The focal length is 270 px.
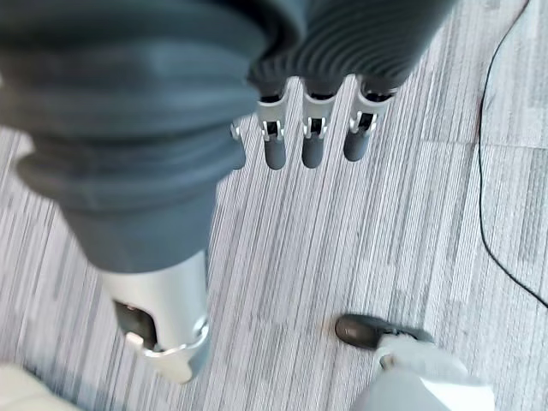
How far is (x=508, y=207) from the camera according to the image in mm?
515

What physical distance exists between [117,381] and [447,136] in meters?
1.064

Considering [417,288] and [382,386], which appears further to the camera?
[417,288]

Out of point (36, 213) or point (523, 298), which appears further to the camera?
point (36, 213)

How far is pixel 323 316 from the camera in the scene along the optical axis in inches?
23.77

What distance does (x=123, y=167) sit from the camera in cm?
4.1

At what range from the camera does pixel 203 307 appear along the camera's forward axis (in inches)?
2.54

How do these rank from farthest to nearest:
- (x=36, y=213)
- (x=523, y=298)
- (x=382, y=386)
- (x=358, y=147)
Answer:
(x=36, y=213), (x=523, y=298), (x=382, y=386), (x=358, y=147)

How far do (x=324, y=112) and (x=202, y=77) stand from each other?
0.370ft

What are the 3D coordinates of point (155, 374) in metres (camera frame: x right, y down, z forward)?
(-0.292, 0.434, 0.743)

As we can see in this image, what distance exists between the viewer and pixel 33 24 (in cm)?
3.9

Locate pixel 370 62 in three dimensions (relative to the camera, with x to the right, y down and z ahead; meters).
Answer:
(0.025, -0.036, 0.062)

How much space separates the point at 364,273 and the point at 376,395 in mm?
354

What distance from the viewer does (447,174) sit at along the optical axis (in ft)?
1.820

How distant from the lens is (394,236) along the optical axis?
0.574m

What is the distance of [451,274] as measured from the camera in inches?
21.01

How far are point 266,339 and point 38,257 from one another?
947 millimetres

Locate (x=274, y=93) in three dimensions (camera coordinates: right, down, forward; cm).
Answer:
(0.5, -4.7, 10.1)

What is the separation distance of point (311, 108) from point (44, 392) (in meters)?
1.000

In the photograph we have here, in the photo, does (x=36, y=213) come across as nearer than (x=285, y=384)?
No

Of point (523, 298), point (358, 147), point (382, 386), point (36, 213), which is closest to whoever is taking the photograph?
point (358, 147)

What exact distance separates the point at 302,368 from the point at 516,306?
0.436m

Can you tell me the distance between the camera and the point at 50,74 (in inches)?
1.21
